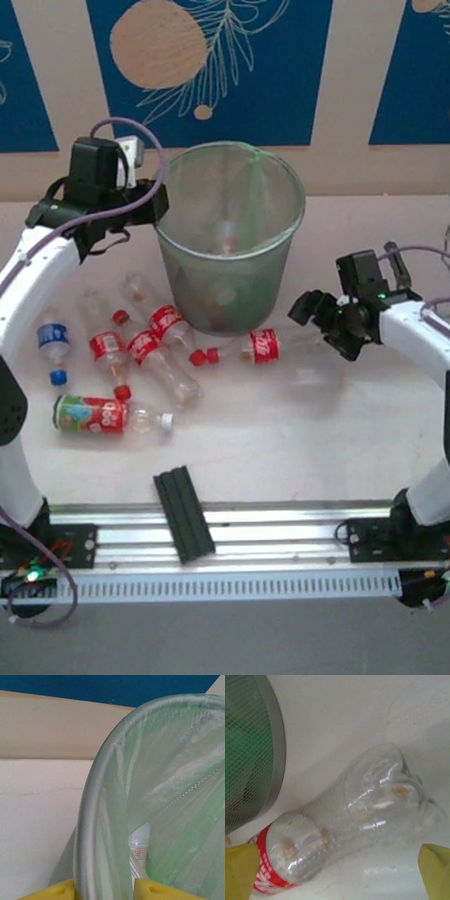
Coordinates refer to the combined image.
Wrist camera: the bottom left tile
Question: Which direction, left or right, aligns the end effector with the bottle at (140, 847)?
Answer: From what I can see, right.

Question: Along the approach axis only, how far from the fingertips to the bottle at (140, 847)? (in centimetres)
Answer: 17.3 centimetres in the pointing direction.

